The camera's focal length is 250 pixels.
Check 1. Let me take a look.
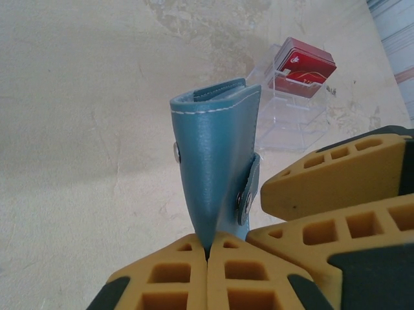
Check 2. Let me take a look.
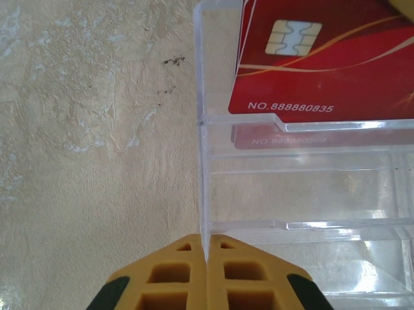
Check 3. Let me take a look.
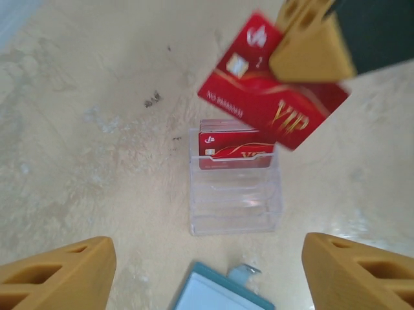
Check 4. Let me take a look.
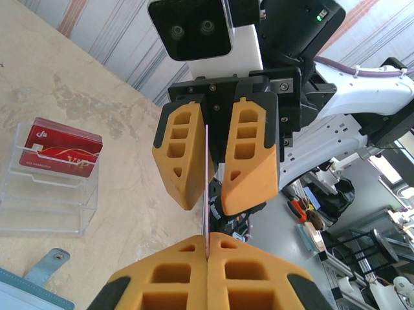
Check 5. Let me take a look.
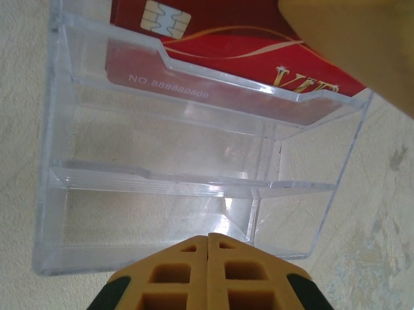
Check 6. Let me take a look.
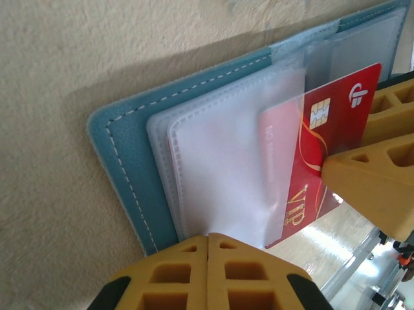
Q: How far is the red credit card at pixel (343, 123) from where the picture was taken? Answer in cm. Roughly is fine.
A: 10 centimetres
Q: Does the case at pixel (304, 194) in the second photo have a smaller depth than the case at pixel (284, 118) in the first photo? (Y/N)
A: Y
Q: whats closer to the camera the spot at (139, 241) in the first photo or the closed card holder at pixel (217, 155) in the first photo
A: the closed card holder at pixel (217, 155) in the first photo
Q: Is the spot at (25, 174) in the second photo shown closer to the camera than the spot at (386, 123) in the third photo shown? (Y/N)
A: Y
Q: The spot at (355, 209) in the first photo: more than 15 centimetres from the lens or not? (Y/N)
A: N
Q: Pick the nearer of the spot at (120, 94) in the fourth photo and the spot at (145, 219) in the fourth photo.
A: the spot at (145, 219) in the fourth photo
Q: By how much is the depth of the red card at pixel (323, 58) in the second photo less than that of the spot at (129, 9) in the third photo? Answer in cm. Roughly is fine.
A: 38 centimetres
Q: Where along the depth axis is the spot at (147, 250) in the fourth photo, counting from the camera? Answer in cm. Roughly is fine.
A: 40 centimetres
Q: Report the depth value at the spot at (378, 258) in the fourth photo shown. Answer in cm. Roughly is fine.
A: 249 centimetres
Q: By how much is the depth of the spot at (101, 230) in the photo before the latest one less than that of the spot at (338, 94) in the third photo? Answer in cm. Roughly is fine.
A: 4 centimetres
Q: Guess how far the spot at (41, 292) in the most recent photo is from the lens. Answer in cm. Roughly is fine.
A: 7 centimetres
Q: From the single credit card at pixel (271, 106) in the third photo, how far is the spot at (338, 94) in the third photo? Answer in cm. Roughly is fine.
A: 4 centimetres
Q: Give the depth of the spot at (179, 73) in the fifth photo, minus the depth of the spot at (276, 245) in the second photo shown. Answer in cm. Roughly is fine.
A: -6 centimetres
